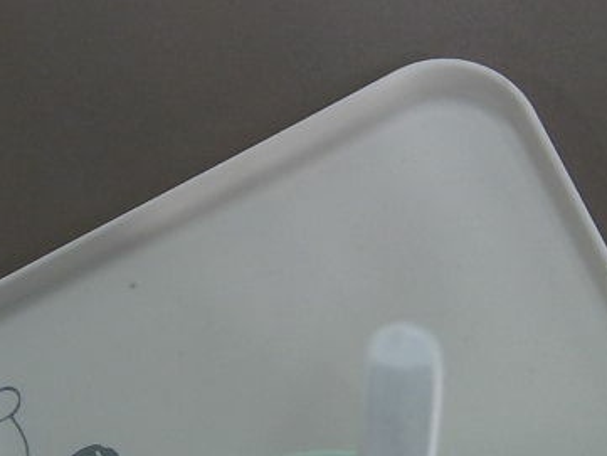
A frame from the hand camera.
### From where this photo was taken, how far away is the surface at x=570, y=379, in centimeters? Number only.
26.4

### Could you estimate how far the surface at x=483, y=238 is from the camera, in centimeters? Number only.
27.6

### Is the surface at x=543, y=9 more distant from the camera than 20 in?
No.

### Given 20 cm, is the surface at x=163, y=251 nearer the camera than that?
No.

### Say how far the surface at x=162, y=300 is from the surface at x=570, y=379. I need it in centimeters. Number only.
14.9

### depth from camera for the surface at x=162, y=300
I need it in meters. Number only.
0.293

